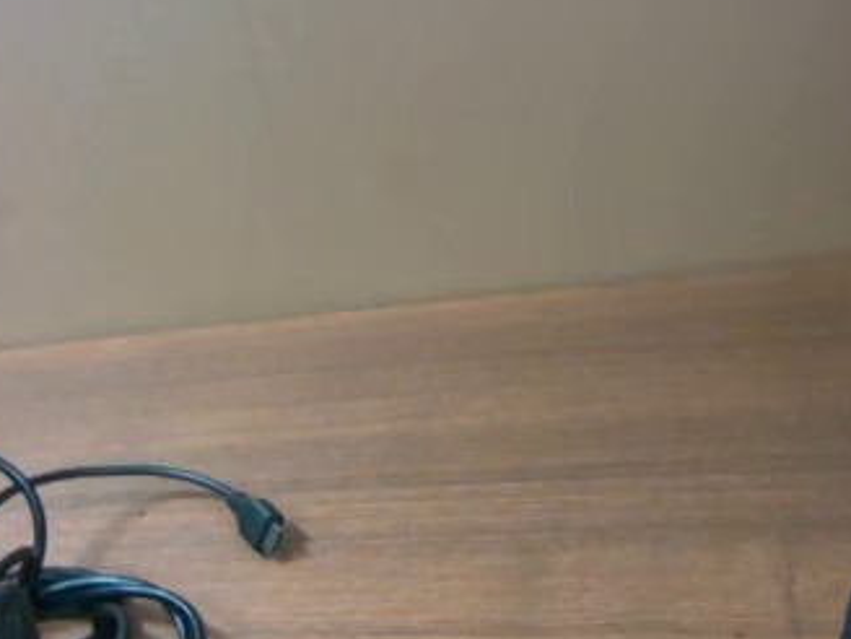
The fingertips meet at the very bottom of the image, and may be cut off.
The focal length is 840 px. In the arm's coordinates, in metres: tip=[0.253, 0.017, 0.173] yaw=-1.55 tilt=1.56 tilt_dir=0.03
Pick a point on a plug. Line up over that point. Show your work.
Plug: at (260, 520)
Where the gripper would land: below the image
Error right in the image ≈ -0.128 m
Error up in the image ≈ 0.258 m
Image right, in the arm's axes = (cos(yaw), sin(yaw)) = (cos(-1.55), sin(-1.55)) = (0.021, -1.000)
Image up, in the arm's axes = (-sin(yaw), cos(yaw)) = (1.000, 0.021)
Move = error right * image right + error up * image up = -0.128 * (0.021, -1.000) + 0.258 * (1.000, 0.021) = (0.255, 0.133) m
Target = tip + move = (0.253, 0.017) + (0.255, 0.133) = (0.508, 0.150) m
Distance to move = sqrt(0.255^2 + 0.133^2) = 0.288 m
Lined up already (within 0.02 m)? 0.288 >= 0.02, so no
